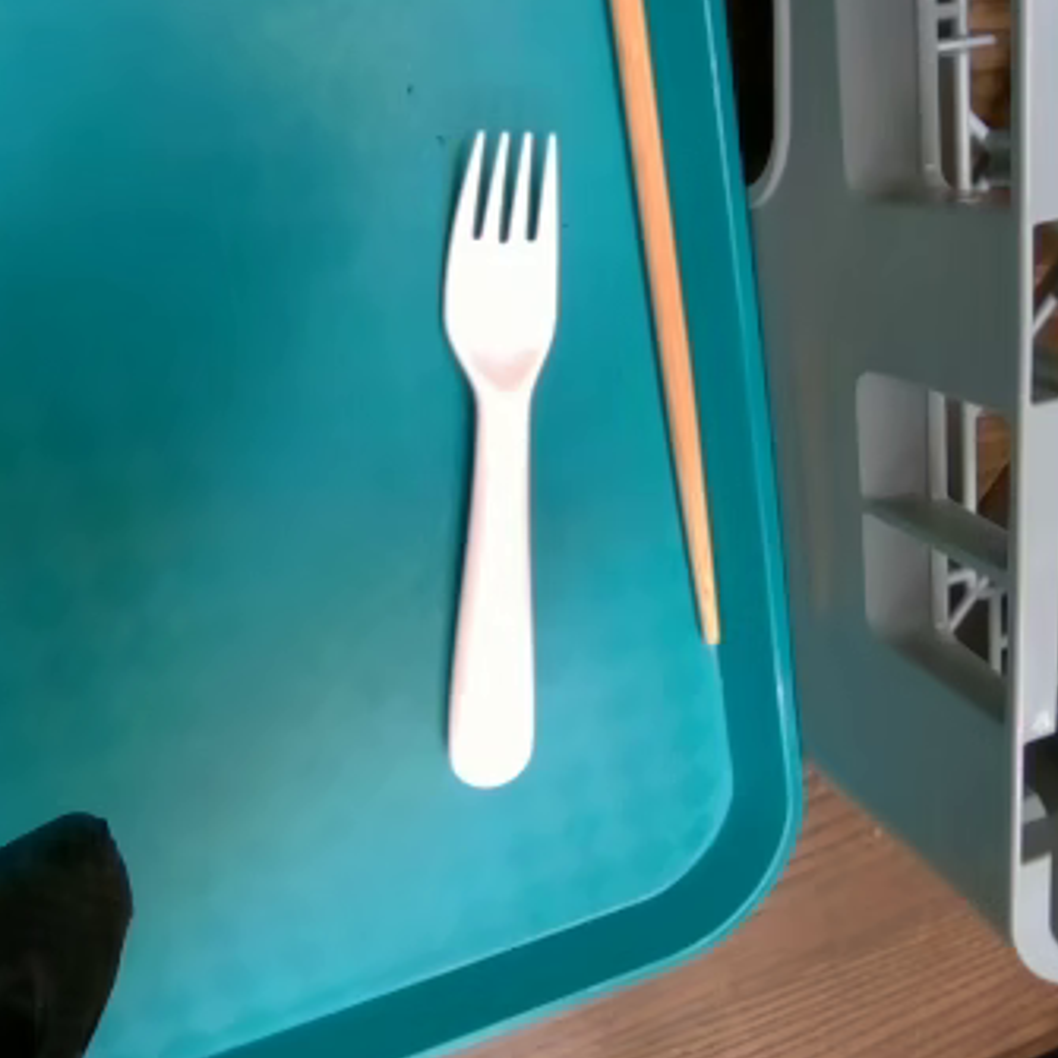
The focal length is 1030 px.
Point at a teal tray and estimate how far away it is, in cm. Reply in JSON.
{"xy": [39, 424], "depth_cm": 21.2}
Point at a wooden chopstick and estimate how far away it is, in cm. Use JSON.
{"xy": [658, 295], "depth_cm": 24.4}
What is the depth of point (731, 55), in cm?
22.2
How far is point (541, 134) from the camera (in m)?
0.225
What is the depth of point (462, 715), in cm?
25.9
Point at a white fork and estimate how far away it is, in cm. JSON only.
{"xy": [503, 257], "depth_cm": 22.7}
